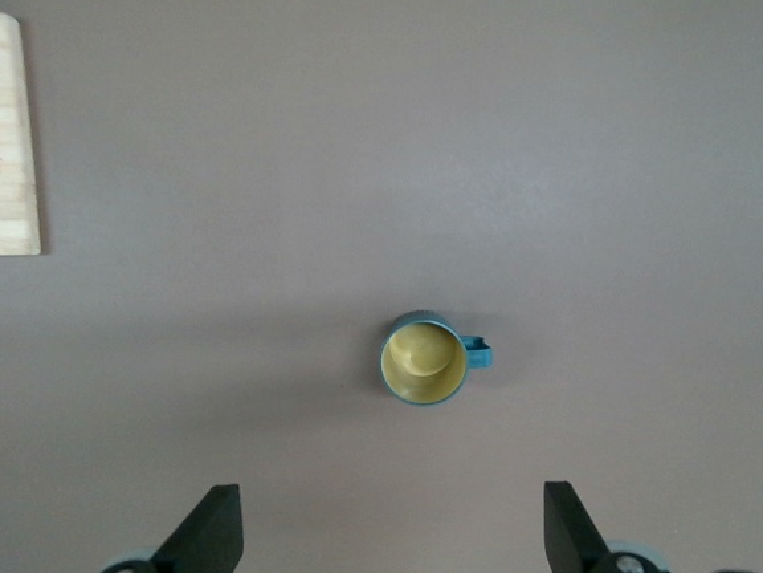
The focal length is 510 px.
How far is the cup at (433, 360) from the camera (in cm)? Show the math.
Actual size ≈ 9.5 cm
Opposite edges: (410, 404), (451, 327)
Size in pixels = √((451 − 410)² + (404 − 327)²) = 87 px
Depth = focal length × actual size / size in pixels = 510 × 9.5 / 87 = 55.7 cm
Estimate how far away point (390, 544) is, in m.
0.592
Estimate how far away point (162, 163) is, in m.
0.539
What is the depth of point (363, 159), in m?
0.544
